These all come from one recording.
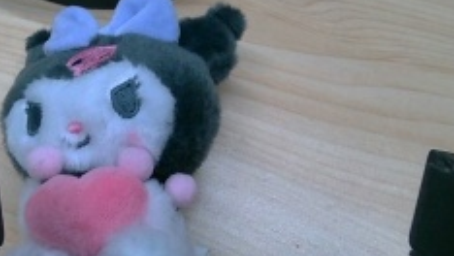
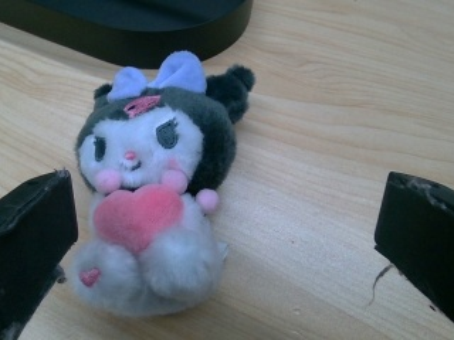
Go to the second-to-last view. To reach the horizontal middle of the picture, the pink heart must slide right.
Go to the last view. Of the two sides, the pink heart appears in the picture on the left.
